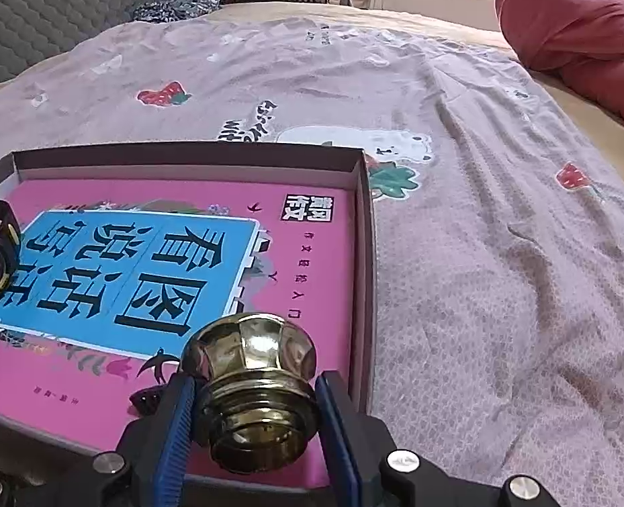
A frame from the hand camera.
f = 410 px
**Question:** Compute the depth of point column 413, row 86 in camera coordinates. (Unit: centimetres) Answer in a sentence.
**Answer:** It's 51.4 cm away.

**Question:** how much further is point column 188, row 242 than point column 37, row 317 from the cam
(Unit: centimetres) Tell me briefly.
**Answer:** 5.6 cm more distance.

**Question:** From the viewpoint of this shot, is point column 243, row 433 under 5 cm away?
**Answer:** no

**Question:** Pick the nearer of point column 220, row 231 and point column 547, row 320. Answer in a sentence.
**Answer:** The nearer one is point column 547, row 320.

